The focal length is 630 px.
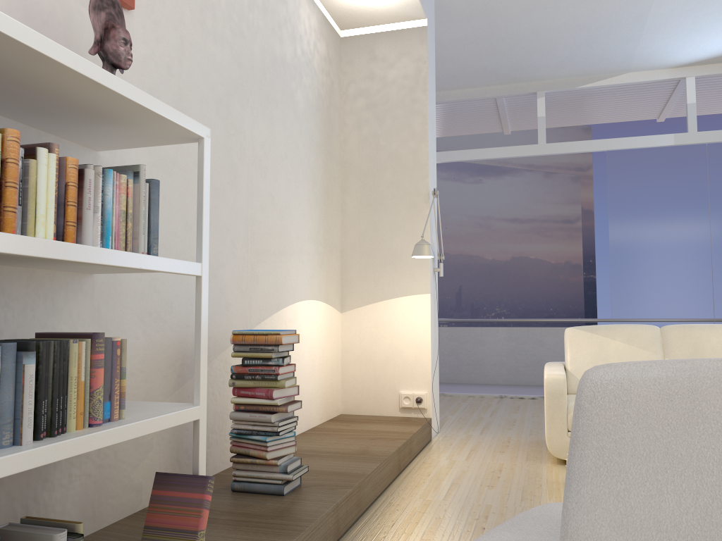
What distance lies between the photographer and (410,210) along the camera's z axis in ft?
15.8

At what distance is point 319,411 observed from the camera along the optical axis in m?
4.38

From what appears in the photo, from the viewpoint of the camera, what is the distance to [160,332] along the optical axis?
2601 millimetres

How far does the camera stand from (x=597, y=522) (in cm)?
83

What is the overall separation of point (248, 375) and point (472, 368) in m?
5.90

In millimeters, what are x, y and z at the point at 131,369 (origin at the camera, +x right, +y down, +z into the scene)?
(-886, 382, 2414)

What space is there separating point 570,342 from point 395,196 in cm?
168

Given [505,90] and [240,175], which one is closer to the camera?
[240,175]

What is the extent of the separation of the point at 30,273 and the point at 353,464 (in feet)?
6.13

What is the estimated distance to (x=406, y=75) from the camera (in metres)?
4.89

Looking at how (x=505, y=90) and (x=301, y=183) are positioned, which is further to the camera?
(x=505, y=90)

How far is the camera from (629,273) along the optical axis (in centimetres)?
675

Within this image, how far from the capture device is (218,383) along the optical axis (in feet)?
10.0

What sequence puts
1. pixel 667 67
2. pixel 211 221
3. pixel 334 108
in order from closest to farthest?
pixel 211 221 → pixel 334 108 → pixel 667 67

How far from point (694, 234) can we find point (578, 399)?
6.52m

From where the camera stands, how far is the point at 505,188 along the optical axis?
42.4 ft

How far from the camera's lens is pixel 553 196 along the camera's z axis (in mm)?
13405

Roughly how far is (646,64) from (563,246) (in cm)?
711

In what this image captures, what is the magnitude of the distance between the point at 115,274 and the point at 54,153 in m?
0.88

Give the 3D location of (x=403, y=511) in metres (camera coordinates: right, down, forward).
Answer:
(0.20, 1.14, 2.94)

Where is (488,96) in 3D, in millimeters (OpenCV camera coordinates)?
(1490, -2032, 7279)

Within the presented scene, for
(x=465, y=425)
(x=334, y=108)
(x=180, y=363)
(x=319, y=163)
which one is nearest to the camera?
(x=180, y=363)

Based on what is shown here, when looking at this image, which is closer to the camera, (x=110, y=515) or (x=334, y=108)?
(x=110, y=515)
